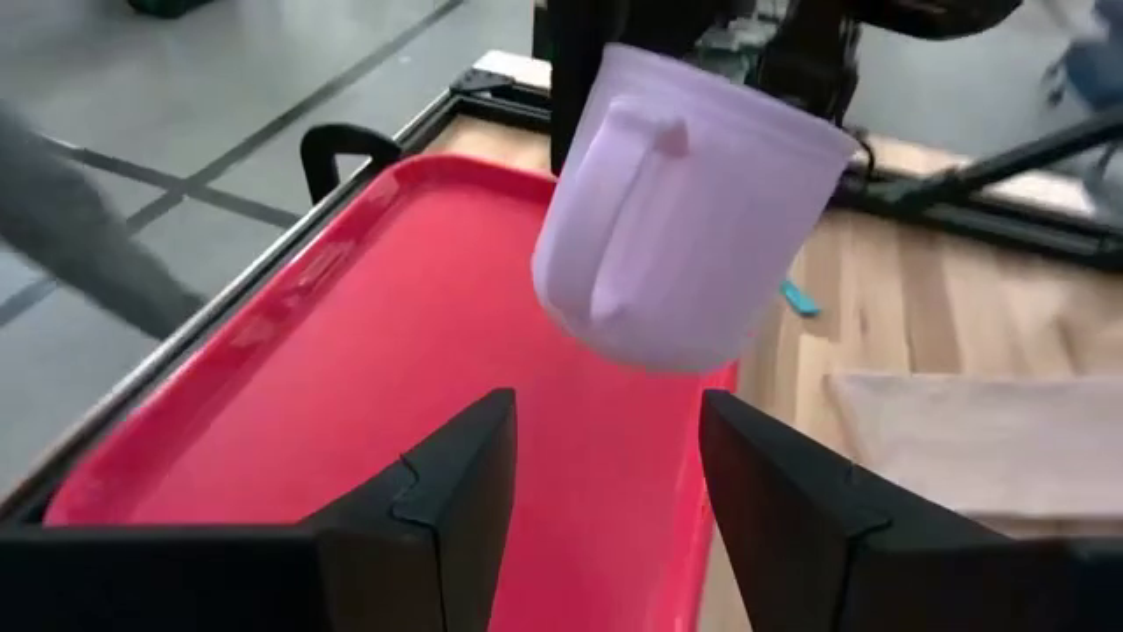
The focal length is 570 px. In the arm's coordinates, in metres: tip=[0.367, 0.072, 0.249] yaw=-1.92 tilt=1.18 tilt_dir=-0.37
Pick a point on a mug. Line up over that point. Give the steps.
Mug: pixel (685, 209)
Where the gripper would land: below the image
Error right in the image ≈ 0.021 m
Error up in the image ≈ 0.065 m
Image right, in the arm's axes = (cos(yaw), sin(yaw)) = (cos(-1.92), sin(-1.92)) = (-0.342, -0.940)
Image up, in the arm's axes = (-sin(yaw), cos(yaw)) = (0.940, -0.342)
Move = error right × image right + error up × image up = 0.021 × (-0.342, -0.940) + 0.065 × (0.940, -0.342) = (0.054, -0.042) m
Goal = tip + move = (0.367, 0.072) + (0.054, -0.042) = (0.421, 0.030) m
Distance to move = √(0.054² + (-0.042)²) = 0.068 m
Already lined up (within 0.02 m)? 0.068 ≥ 0.02, so no
